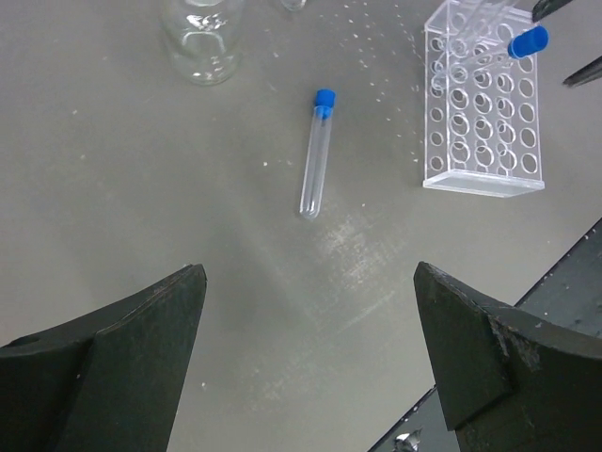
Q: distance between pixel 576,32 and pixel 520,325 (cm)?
approximately 36.3 cm
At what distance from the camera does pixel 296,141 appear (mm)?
approximately 248 mm
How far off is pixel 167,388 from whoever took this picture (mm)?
approximately 112 mm
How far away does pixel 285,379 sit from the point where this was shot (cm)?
approximately 22.9 cm
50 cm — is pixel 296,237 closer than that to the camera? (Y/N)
Y
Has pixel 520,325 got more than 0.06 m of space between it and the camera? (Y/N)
Y
